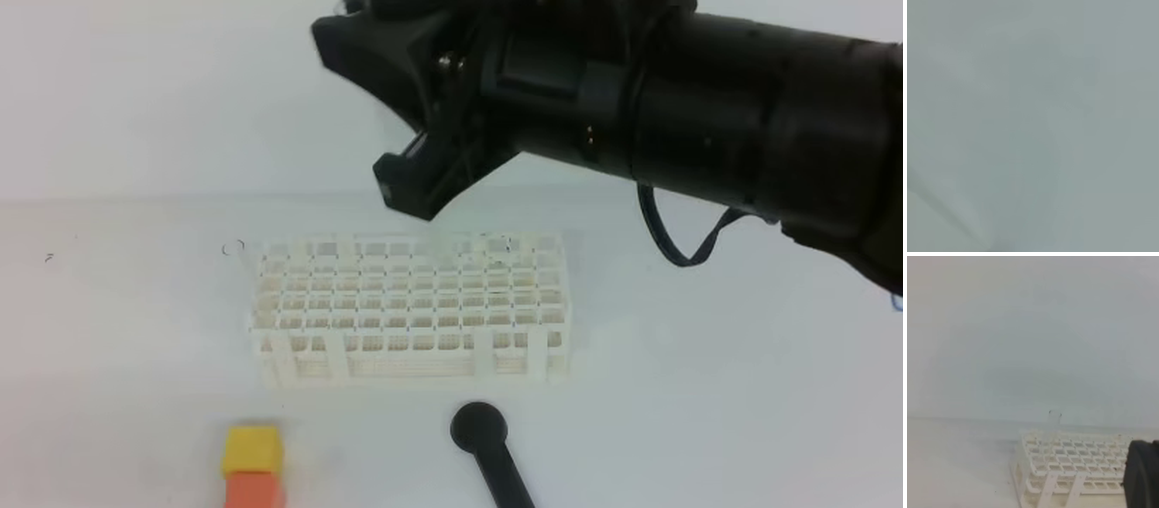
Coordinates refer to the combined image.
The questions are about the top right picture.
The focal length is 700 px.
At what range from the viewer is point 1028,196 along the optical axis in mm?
687

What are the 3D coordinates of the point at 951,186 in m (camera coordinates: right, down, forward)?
(-0.091, 0.067, 0.787)

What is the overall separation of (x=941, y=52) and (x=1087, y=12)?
0.723 feet

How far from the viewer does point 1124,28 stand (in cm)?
55.7

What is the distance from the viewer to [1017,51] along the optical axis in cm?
66.2

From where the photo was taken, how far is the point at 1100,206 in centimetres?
61.7

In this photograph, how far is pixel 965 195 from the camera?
0.768 meters

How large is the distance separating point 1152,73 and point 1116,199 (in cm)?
11.7

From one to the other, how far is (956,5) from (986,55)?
6.4 centimetres

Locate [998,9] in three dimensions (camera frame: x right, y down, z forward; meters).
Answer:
(-0.033, -0.108, 0.673)

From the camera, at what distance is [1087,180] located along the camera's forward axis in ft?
2.043

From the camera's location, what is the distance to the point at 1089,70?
595 mm

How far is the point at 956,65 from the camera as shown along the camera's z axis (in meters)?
0.738

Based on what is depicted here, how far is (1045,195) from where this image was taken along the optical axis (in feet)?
2.190

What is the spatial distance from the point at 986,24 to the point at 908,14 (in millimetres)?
136

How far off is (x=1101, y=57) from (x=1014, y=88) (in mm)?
119

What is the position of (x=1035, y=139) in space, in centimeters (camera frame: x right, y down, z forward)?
(0.2, 1.3, 66.6)

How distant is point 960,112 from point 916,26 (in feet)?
0.365
